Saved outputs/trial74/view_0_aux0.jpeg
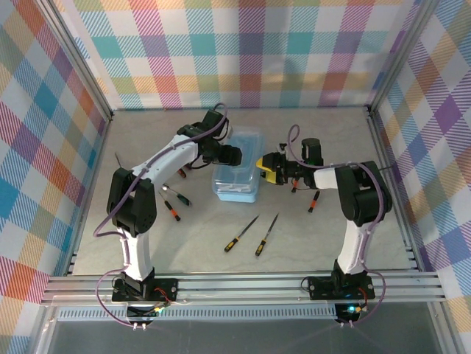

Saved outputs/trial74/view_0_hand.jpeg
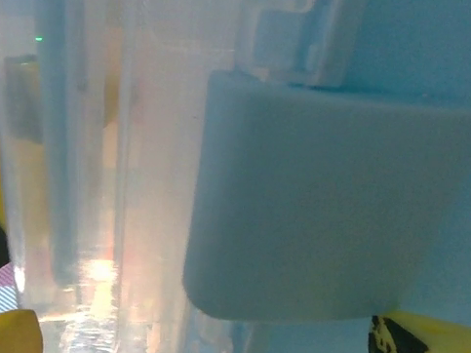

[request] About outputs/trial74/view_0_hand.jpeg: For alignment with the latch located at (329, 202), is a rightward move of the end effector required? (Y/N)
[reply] Y
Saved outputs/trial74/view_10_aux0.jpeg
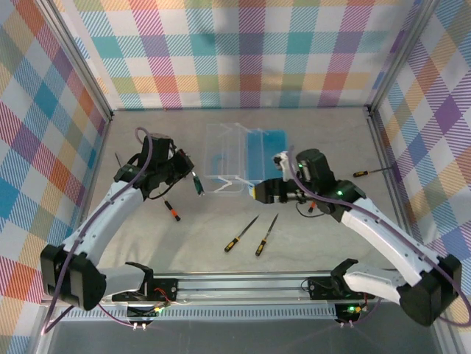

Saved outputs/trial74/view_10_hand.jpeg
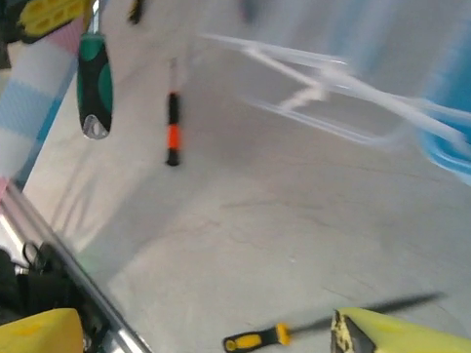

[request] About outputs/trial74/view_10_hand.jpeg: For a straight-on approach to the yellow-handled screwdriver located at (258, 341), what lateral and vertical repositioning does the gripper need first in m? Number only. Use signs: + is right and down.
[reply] 0.045, 0.179
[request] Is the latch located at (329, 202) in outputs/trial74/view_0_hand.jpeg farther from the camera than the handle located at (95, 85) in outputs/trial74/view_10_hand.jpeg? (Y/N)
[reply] N
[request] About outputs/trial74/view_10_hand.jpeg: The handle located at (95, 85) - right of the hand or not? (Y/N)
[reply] N
